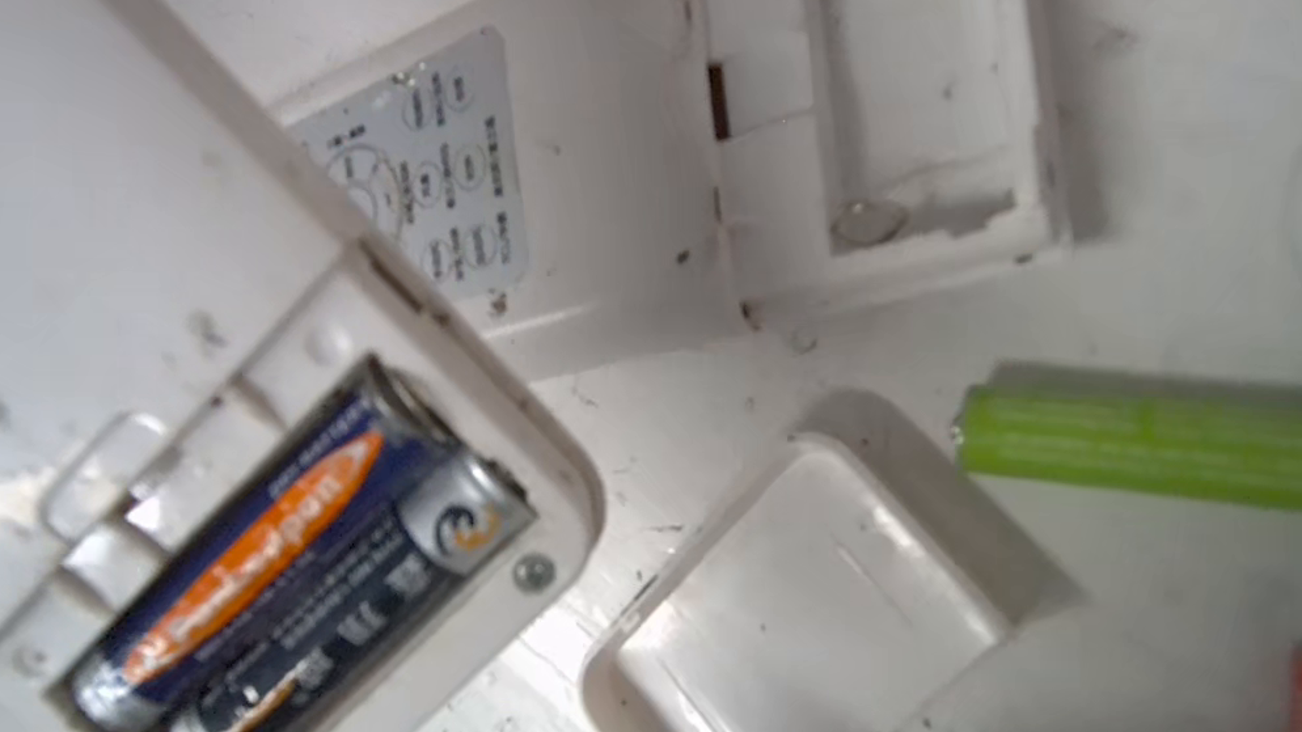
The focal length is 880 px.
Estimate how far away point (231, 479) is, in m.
0.076
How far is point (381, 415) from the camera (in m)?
0.076
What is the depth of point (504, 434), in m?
0.077
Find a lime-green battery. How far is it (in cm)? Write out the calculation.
Location: (1262, 455)
Opposite edges: (1182, 496), (1193, 400)
Size in the image = √((1193 - 1182)² + (496 - 400)²) = 97 px
Actual size ≈ 1.0 cm
Depth = focal length · actual size / size in the image = 880 · 1.0 / 97 = 9.1 cm
